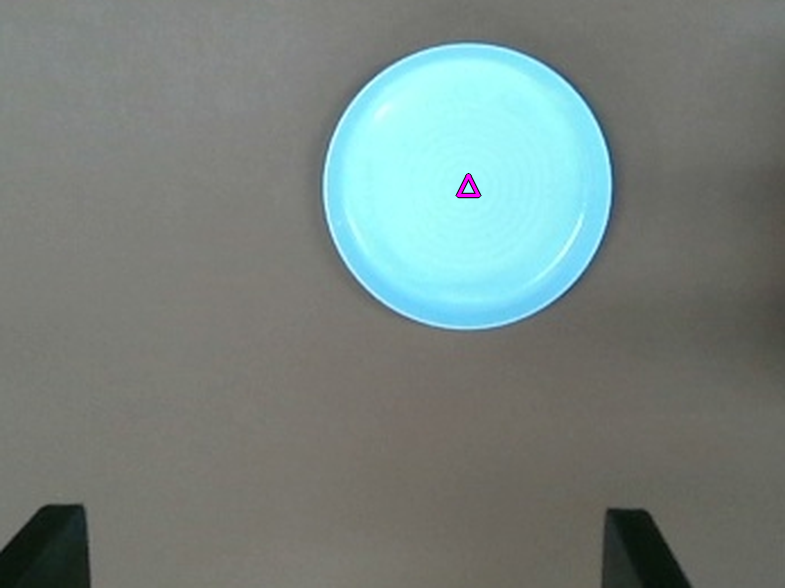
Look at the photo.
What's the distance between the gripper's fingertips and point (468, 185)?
43.1cm.
